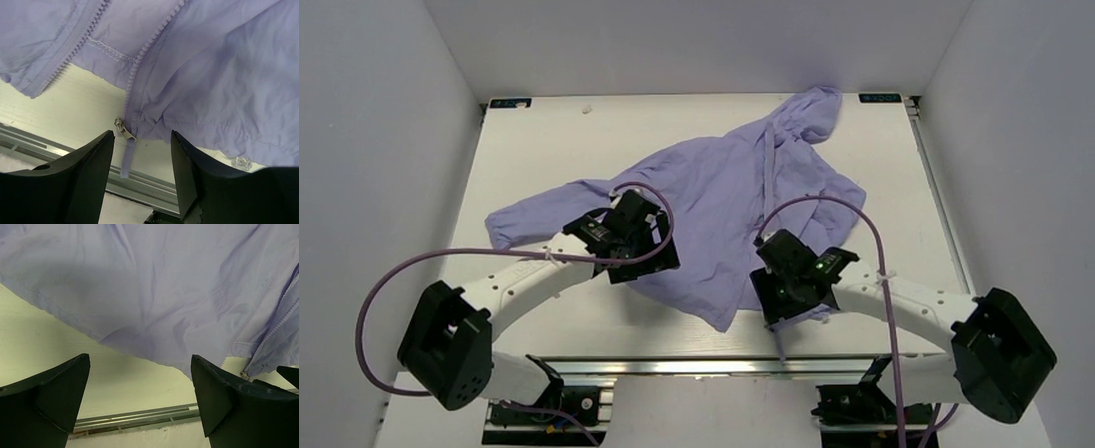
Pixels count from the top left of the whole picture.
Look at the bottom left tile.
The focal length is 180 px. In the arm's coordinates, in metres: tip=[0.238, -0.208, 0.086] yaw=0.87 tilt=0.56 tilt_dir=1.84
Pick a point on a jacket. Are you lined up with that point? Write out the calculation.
Jacket: at (154, 285)
Going straight down, the gripper lands at: (120, 326)
Error right in the picture: about 0.039 m
Error up in the picture: about 0.046 m
Picture right, in the arm's axes = (cos(yaw), sin(yaw)) = (cos(0.87), sin(0.87)) = (0.645, 0.764)
Picture up, in the arm's axes = (-sin(yaw), cos(yaw)) = (-0.764, 0.645)
Move = error right * picture right + error up * picture up = 0.039 * (0.645, 0.764) + 0.046 * (-0.764, 0.645) = (-0.010, 0.059) m
Goal = tip + move = (0.238, -0.208) + (-0.010, 0.059) = (0.228, -0.149) m
Length of the move = sqrt((-0.010)^2 + 0.059^2) = 0.060 m
Lined up (within 0.02 m)? 0.060 >= 0.02, so no
